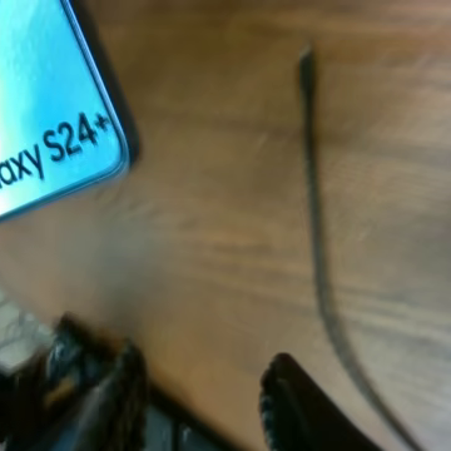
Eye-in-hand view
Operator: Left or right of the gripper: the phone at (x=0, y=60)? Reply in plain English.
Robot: The lateral correction needed for the phone is to the left.
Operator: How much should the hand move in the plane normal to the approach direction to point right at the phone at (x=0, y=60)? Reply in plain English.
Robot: The alignment correction needed for the phone at (x=0, y=60) in the gripper's own frame is 2.5 inches left and 2.6 inches up.
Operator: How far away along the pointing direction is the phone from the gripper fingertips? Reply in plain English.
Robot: The along-axis distance from the fingertips to the phone works out to 2.2 inches.
